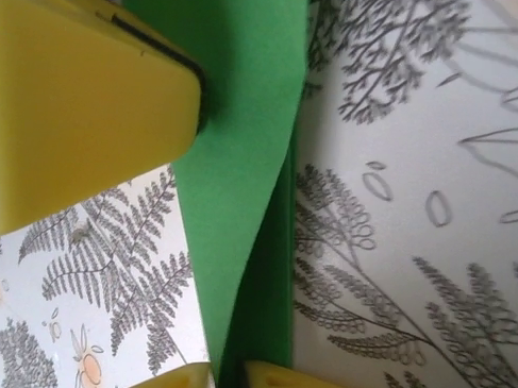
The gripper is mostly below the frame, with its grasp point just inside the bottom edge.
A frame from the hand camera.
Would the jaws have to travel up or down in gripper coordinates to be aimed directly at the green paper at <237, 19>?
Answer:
up
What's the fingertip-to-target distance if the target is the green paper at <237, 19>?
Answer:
3.0 inches
